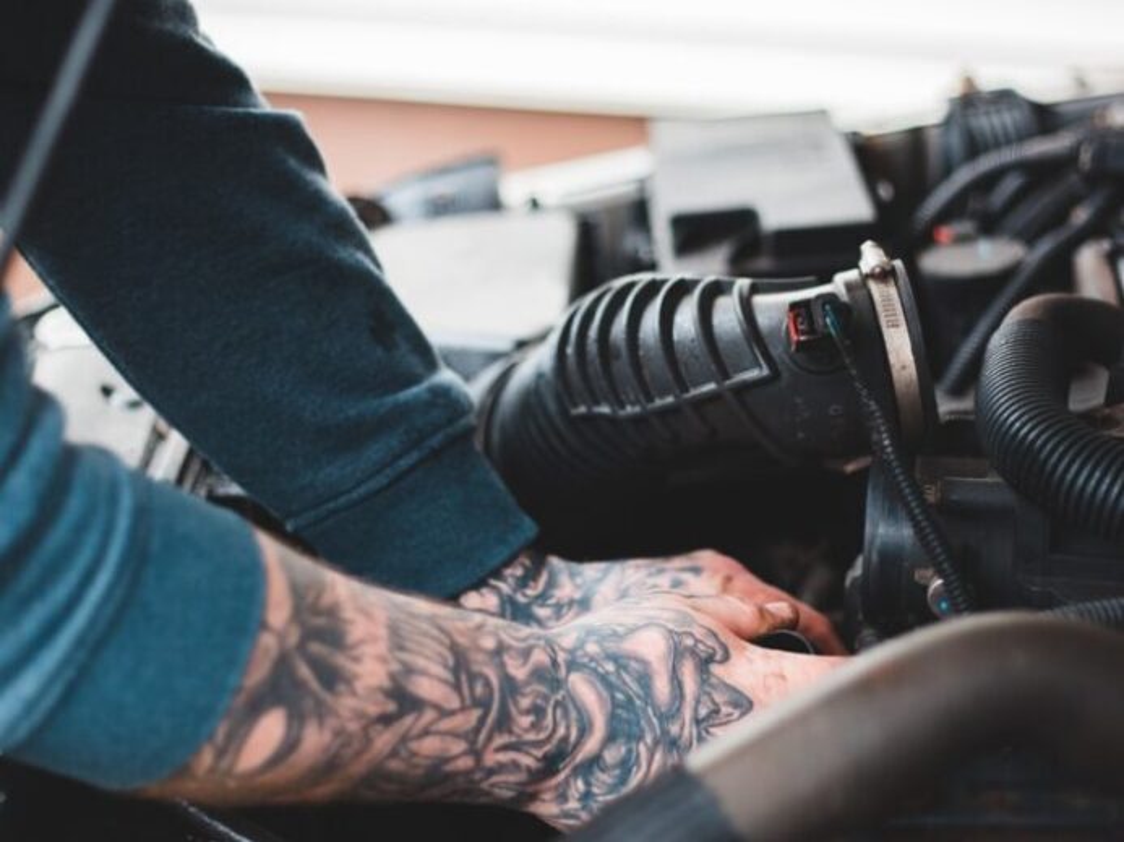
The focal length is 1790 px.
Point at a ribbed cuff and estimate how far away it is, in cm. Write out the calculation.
Position in the image: (161, 651)
Endpoints: (96, 781), (229, 515)
Apparent span = sqrt((229 - 96)^2 + (781 - 515)^2) = 297 px
Physical span: about 10.9 cm
Distance from the camera = focal length * physical span / apparent span = 1790 * 10.9 / 297 = 65.7 cm
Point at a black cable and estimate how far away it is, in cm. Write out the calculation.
Position in the image: (902, 474)
Endpoints: (824, 305), (964, 610)
Apparent span = sqrt((964 - 824)^2 + (610 - 305)^2) = 336 px
Physical span: about 14.8 cm
Distance from the camera = focal length * physical span / apparent span = 1790 * 14.8 / 336 = 78.8 cm
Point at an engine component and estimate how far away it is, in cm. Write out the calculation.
Position in the image: (699, 386)
Endpoints: (485, 438), (917, 331)
Apparent span = sqrt((917 - 485)^2 + (438 - 331)^2) = 445 px
Physical span: about 23.2 cm
Distance from the camera = focal length * physical span / apparent span = 1790 * 23.2 / 445 = 93.3 cm
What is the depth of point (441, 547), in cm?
89.6
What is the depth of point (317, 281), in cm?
89.3
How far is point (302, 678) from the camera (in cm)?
67.8
